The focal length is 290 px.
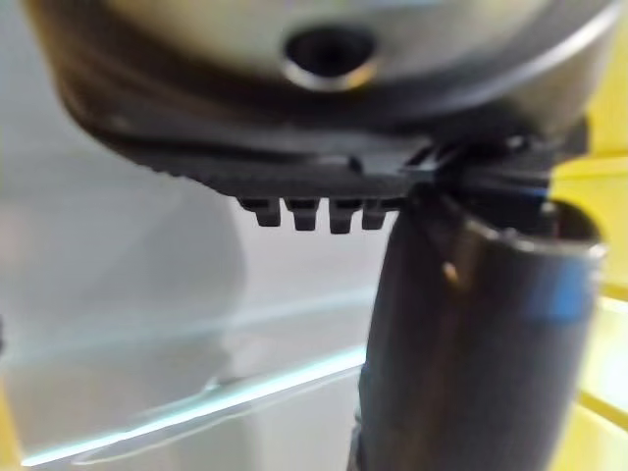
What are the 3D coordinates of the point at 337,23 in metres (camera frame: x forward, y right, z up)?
(0.046, 0.002, 0.036)

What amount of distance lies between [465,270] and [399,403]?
0.091 ft

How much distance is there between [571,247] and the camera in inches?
1.58

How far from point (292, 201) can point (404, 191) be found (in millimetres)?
50

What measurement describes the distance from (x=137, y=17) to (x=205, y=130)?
0.056 ft

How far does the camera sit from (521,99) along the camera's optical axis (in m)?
0.05

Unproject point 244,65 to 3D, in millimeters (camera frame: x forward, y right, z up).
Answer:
(45, -13, 29)

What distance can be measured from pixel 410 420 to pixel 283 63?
64 mm

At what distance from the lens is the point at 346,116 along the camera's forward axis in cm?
4.9

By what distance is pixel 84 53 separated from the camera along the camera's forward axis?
0.04 m

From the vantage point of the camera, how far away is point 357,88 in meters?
0.05

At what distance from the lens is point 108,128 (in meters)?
0.05

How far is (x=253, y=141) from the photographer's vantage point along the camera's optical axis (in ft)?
0.17

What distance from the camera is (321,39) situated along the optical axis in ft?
0.15

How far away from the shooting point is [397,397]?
53 millimetres

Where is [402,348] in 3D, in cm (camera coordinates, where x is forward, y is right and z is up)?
(5.3, 1.4, -1.8)

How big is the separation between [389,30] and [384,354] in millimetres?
54

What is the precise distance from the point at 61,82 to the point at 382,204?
85mm
